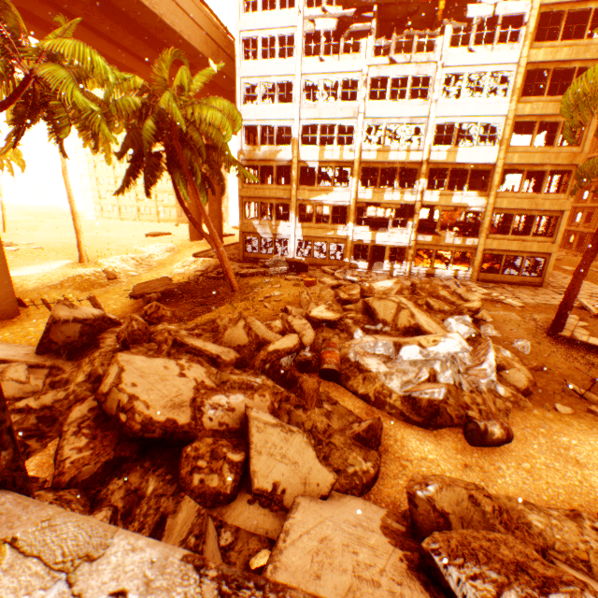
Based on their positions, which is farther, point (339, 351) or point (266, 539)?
point (339, 351)

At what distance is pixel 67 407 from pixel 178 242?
3518 cm

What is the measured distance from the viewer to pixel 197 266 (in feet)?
89.1

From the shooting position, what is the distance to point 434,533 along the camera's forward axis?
3.29m

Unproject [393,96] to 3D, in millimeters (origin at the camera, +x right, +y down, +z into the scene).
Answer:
(8643, -18436, 27250)

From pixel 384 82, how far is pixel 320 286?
752 inches

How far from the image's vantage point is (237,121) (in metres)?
16.3

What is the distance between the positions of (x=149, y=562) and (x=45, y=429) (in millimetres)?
6249

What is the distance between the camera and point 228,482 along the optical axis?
4.34 metres

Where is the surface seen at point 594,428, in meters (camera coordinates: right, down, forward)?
(7.07, 3.09, 7.15)

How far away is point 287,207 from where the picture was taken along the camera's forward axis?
133ft

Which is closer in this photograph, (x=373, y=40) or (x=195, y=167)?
(x=195, y=167)

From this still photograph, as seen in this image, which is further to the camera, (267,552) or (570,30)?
(570,30)

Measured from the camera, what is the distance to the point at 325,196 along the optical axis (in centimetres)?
2481

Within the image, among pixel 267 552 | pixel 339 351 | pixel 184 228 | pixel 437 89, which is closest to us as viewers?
pixel 267 552

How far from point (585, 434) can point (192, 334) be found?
978 centimetres

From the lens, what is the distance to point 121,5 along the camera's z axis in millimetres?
18172

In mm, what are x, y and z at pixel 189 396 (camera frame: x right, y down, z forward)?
(-1985, 1765, 5406)

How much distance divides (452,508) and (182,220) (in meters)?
72.1

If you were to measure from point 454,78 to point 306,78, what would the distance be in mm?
11264

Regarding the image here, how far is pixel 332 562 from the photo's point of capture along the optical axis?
2.92 metres

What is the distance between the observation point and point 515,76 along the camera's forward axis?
64.8ft

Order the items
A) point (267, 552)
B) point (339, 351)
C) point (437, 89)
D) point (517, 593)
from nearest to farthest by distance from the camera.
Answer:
point (517, 593) < point (267, 552) < point (339, 351) < point (437, 89)
